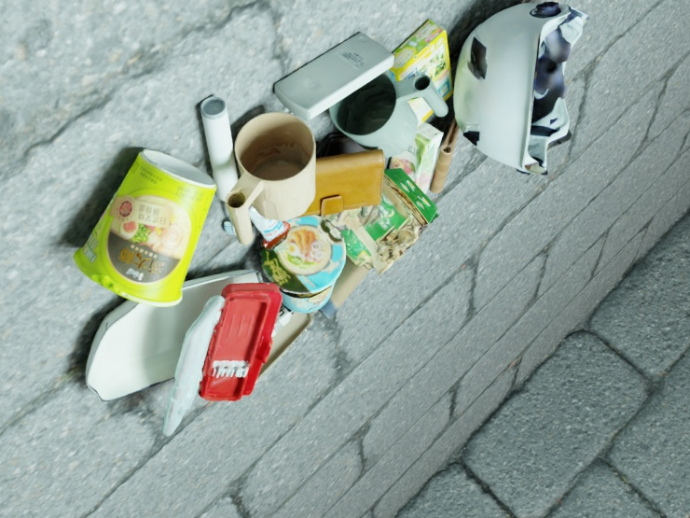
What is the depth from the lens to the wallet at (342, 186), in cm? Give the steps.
Edges: (299, 215), (379, 203)
True size across the line of sight ≈ 10.0 cm
Apparent size = √((379 − 299)² + (215 − 203)²) = 81 px
Focal length ≈ 860 px
Distance from the camera = focal length × true size ÷ apparent size = 860 × 10.0 ÷ 81 = 106.2 cm
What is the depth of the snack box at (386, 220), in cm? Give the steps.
Edges: (348, 260), (425, 193)
True size across the line of sight ≈ 13.8 cm
Apparent size = √((425 − 348)² + (260 − 193)²) = 102 px
Distance from the camera = focal length × true size ÷ apparent size = 860 × 13.8 ÷ 102 = 116.4 cm
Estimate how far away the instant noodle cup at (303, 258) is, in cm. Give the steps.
Edges: (304, 216), (304, 313)
True size across the line of sight ≈ 12.6 cm
Apparent size = 313 − 216 = 97 px
Distance from the camera = focal length × true size ÷ apparent size = 860 × 12.6 ÷ 97 = 111.7 cm
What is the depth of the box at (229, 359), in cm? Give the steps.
Edges: (277, 285), (164, 435)
True size across the line of sight ≈ 22.9 cm
Apparent size = √((277 − 164)² + (435 − 285)²) = 188 px
Distance from the camera = focal length × true size ÷ apparent size = 860 × 22.9 ÷ 188 = 104.8 cm
